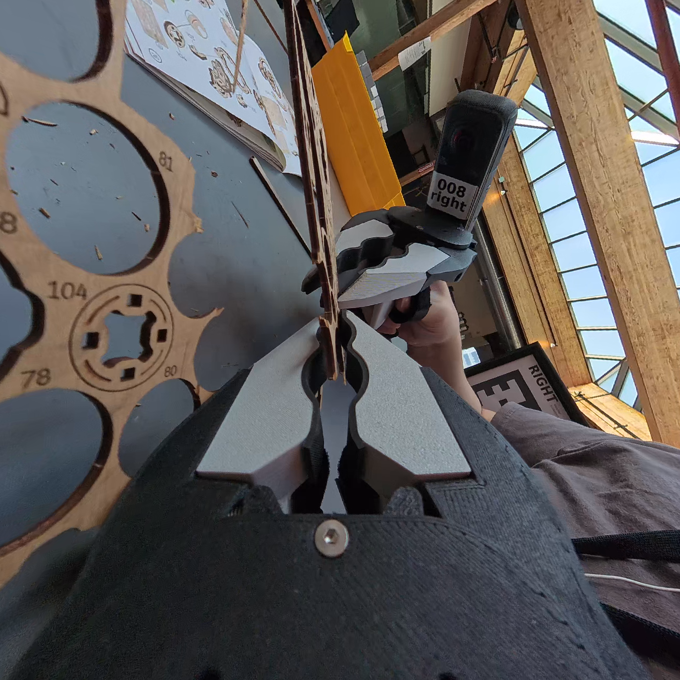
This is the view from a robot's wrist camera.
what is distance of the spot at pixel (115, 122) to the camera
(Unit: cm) Roughly 11.7 cm.
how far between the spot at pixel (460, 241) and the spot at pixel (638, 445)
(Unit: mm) Roughly 243 mm.
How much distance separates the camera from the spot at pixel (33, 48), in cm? Roughly 9.7 cm.
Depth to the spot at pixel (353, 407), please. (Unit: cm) Roughly 8.1 cm.
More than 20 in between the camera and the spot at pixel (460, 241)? Nope.
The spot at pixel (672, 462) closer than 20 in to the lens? Yep.
